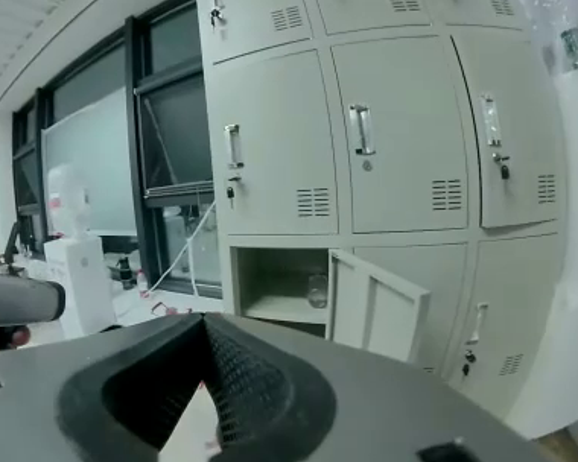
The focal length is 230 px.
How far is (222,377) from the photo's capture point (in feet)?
0.31

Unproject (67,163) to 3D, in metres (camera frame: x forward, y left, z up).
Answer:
(1.531, 2.176, 0.662)

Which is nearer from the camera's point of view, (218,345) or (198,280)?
(218,345)

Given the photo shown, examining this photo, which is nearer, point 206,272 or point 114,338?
point 114,338

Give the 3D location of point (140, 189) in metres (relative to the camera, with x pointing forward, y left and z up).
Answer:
(1.349, 1.015, 0.284)

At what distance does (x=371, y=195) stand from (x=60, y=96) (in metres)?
3.18

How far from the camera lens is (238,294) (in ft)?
2.06

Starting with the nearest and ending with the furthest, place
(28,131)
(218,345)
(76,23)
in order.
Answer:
(218,345) < (76,23) < (28,131)

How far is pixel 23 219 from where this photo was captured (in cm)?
181.3

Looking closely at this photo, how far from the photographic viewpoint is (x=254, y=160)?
0.53m

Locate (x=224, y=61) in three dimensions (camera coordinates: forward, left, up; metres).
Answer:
(0.485, 0.138, 0.437)

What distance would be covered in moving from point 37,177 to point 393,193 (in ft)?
10.50

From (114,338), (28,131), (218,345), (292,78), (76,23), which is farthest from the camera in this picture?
(28,131)

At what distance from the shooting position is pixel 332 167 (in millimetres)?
514

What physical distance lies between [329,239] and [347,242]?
0.04m

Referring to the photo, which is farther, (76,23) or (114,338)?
(76,23)

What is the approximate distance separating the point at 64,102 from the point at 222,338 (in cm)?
307.3

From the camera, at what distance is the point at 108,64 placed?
4.301 feet

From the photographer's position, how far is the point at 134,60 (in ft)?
3.85

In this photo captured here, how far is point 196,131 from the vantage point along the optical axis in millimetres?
1350

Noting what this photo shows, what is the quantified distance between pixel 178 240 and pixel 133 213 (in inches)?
16.99

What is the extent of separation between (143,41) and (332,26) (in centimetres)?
179.5

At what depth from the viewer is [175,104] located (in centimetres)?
130.8
